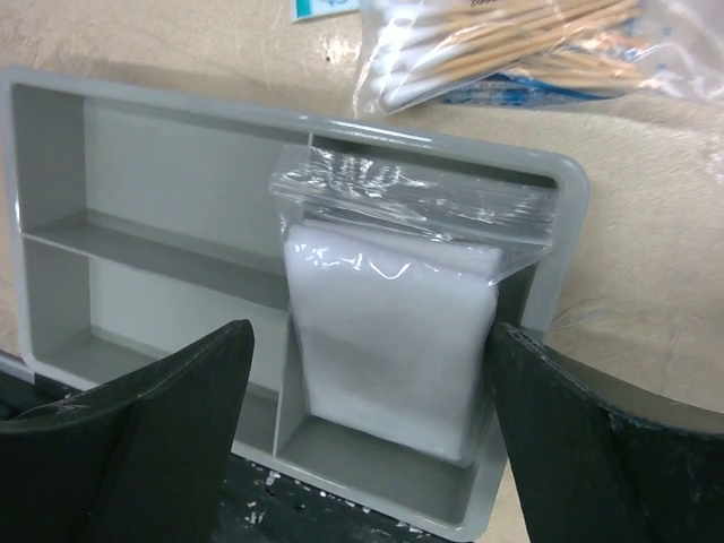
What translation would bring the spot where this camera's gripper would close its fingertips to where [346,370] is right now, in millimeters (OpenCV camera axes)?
(-7, 16, 14)

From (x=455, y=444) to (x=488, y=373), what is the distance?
3.2 cm

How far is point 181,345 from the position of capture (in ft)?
0.768

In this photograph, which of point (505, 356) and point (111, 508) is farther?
point (505, 356)

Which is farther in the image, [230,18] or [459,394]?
[230,18]

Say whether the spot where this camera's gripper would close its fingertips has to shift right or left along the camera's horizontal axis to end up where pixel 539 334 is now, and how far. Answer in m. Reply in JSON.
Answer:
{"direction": "right", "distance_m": 0.054}

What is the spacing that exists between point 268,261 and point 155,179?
0.070m

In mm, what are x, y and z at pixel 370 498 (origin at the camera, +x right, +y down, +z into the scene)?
(0, 87, 175)

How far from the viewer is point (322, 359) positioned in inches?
6.48

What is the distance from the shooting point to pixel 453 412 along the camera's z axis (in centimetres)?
15.4

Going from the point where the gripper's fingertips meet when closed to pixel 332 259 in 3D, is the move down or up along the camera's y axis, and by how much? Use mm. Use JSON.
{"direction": "up", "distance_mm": 24}

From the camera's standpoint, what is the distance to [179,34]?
0.190 metres

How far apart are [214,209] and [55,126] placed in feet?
0.274

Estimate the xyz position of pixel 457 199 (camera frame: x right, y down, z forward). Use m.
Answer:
(0.028, -0.025, 0.142)

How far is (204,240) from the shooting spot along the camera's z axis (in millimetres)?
213

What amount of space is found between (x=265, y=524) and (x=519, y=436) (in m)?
0.183

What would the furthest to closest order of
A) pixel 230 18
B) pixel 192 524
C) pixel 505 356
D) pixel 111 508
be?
pixel 230 18, pixel 505 356, pixel 192 524, pixel 111 508

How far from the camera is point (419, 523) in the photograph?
17.1 centimetres

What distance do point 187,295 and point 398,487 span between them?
0.447 ft

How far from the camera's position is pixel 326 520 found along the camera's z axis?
0.227 m

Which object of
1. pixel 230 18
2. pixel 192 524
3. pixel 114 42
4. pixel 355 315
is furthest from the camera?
pixel 114 42

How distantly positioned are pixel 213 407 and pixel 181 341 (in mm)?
133

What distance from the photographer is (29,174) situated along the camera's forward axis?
0.200m

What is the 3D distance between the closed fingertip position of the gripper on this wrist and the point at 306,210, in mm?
46

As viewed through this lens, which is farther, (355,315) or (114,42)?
(114,42)

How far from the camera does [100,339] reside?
252 mm

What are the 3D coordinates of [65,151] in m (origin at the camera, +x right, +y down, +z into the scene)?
(-0.148, -0.061, 0.212)
